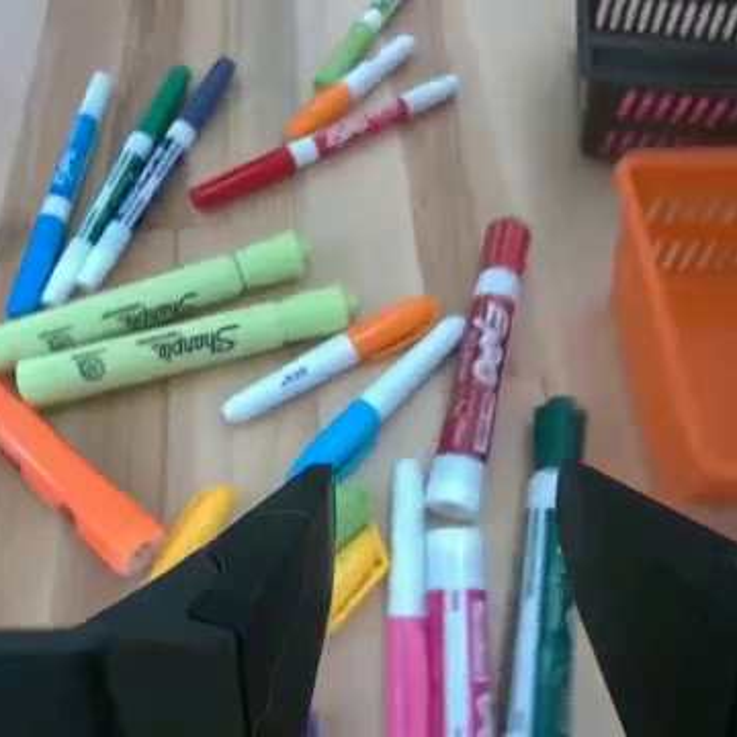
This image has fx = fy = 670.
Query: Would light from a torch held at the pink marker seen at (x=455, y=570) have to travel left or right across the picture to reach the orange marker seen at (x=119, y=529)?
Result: Left.
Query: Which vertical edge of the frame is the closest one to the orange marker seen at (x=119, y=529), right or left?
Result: Left.
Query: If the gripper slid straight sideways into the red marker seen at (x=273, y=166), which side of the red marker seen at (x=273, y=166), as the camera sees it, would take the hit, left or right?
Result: Right.
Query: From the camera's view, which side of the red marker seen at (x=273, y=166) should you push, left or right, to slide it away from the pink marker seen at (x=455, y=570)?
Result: Right.
